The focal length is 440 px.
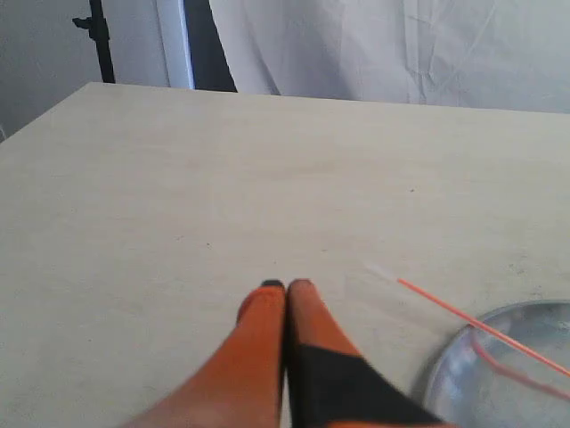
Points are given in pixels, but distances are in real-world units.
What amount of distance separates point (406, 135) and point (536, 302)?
29.1 cm

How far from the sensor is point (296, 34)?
0.770 meters

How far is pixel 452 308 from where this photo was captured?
0.337m

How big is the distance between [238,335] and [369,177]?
412 mm

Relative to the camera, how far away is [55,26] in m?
0.984

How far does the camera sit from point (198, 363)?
0.975 feet

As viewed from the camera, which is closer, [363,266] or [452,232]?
[363,266]

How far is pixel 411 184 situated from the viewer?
47.4cm

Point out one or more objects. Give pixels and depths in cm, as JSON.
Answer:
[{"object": "stick", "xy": [499, 335], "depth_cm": 30.7}, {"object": "dark stand", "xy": [97, 40], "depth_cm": 76.8}]

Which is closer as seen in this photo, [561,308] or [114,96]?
[561,308]

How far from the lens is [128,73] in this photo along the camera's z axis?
107.5 centimetres

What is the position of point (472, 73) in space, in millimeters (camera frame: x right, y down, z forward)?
(318, -203, 747)

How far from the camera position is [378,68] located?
763 mm

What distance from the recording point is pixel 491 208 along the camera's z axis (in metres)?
0.441

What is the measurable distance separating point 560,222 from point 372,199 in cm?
17.7

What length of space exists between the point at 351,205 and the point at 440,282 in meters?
0.118

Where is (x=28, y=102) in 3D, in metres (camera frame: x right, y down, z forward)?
(-0.646, -0.232, 1.121)
